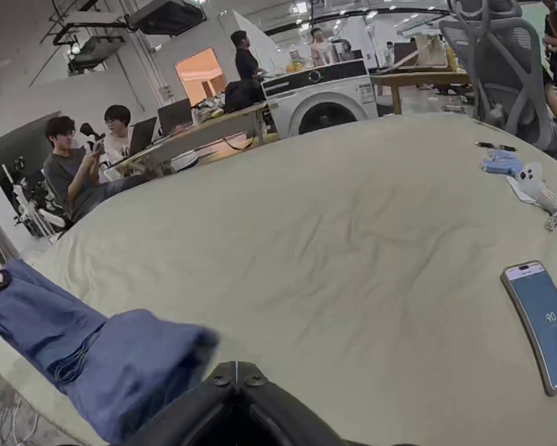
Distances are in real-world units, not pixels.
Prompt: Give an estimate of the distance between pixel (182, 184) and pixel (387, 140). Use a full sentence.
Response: A straight line from pixel (182, 184) to pixel (387, 140) would be 73.9 centimeters long.

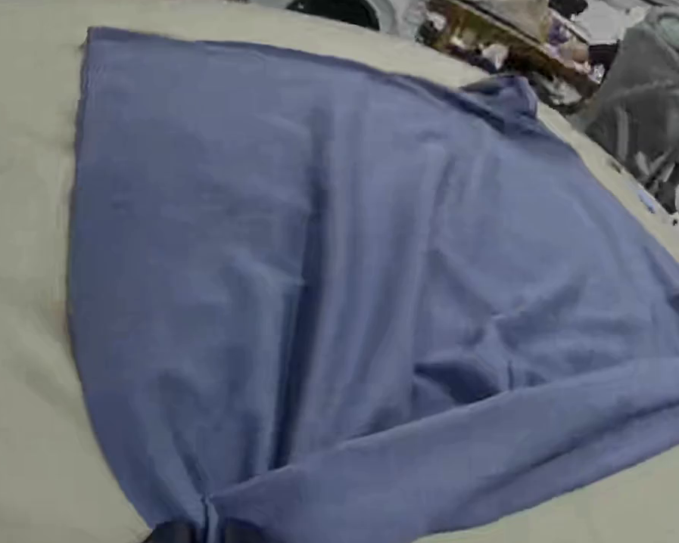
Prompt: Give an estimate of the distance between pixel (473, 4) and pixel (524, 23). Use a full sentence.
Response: A straight line from pixel (473, 4) to pixel (524, 23) would be 24.9 centimeters long.

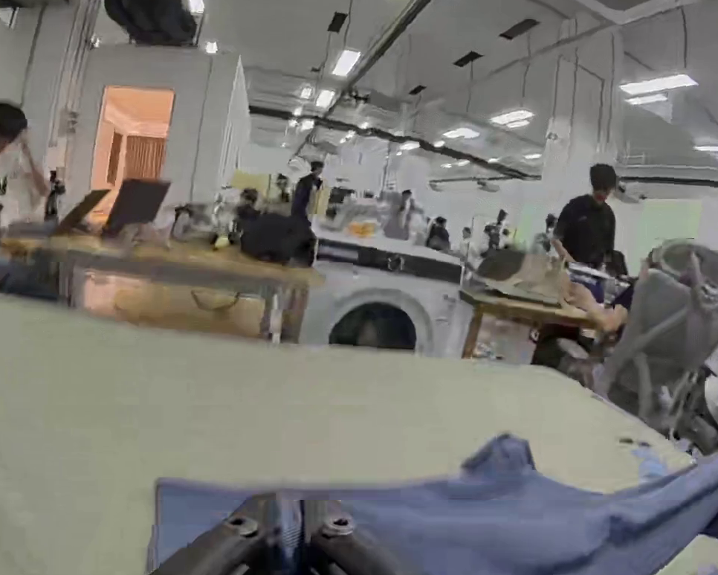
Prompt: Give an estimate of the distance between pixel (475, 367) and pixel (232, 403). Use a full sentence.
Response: A straight line from pixel (475, 367) to pixel (232, 403) would be 82.4 centimeters long.

